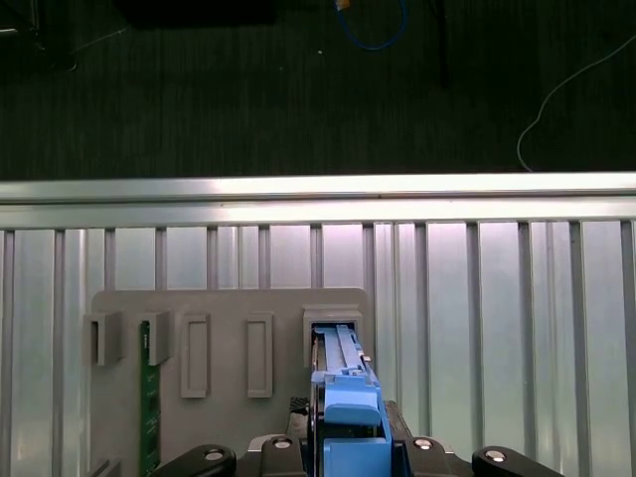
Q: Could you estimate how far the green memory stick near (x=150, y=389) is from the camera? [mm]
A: Approximately 276 millimeters.
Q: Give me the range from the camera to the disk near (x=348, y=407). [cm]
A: Its depth is about 11.6 centimeters.
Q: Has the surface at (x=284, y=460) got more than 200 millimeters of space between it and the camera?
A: no
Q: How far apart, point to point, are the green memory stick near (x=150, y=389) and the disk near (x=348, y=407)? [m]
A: About 0.211 meters.
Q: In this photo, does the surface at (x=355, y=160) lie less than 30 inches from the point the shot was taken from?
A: no
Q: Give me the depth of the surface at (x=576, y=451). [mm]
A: Estimated at 293 millimeters.
